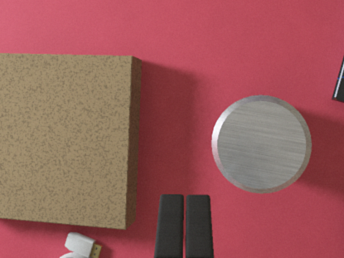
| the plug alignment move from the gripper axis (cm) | 10.9 to the left and 20.1 down |
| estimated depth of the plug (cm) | 39.2 |
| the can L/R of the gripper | right |
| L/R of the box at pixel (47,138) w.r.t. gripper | left |
